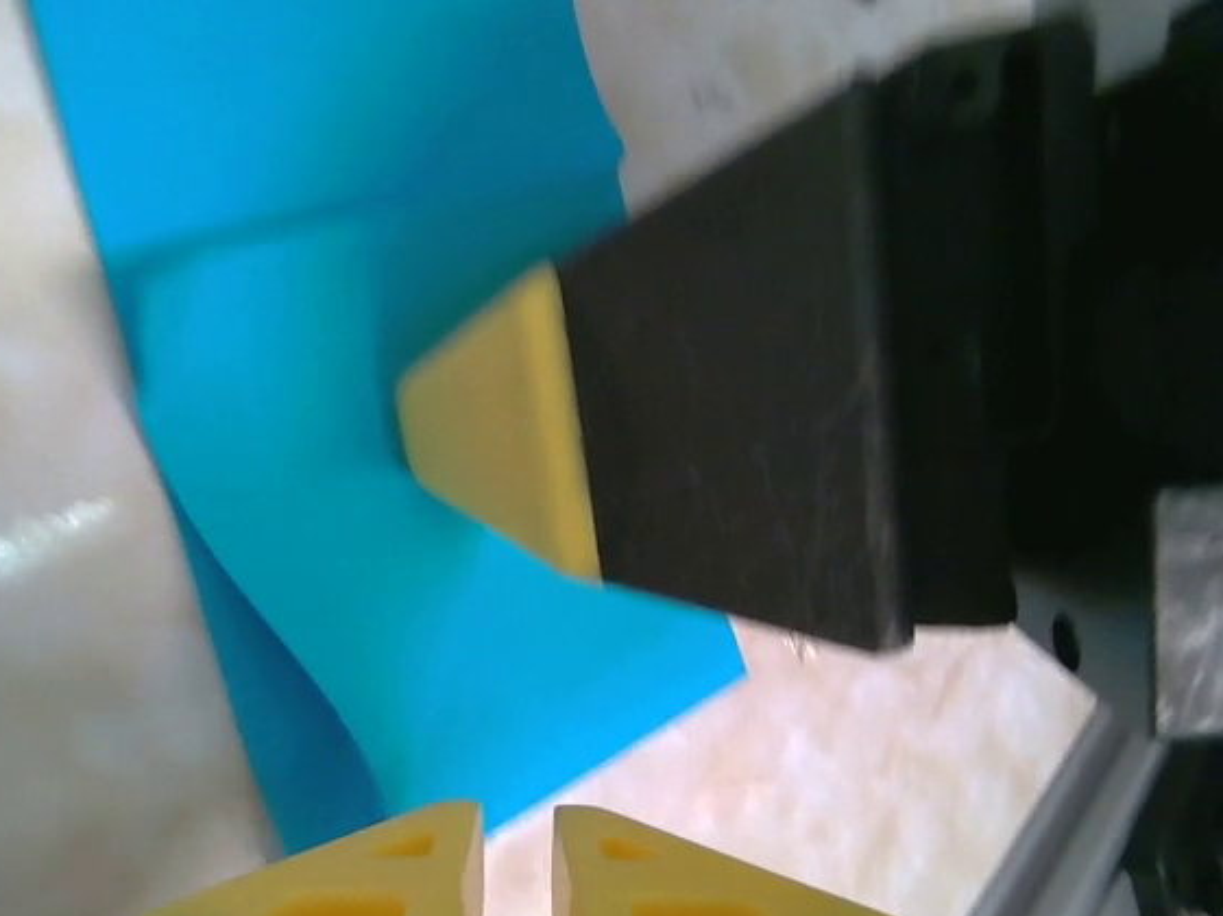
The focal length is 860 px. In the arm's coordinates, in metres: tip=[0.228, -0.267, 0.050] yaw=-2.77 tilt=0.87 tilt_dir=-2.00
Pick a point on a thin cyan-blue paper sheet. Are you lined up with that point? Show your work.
Thin cyan-blue paper sheet: pixel (317, 179)
Where the gripper would land if lowered vertically: (355, 793)
Offset right in the image ≈ -0.010 m
Offset up in the image ≈ 0.088 m
Image right, in the arm's axes = (cos(yaw), sin(yaw)) = (cos(-2.77), sin(-2.77)) = (-0.932, -0.363)
Image up, in the arm's axes = (-sin(yaw), cos(yaw)) = (0.363, -0.932)
Move = offset right × image right + offset up × image up = -0.010 × (-0.932, -0.363) + 0.088 × (0.363, -0.932) = (0.041, -0.078) m
Target = tip + move = (0.228, -0.267) + (0.041, -0.078) = (0.269, -0.345) m
Distance to move = √(0.041² + (-0.078)²) = 0.088 m
Lined up (within 0.02 m)? 0.088 ≥ 0.02, so no
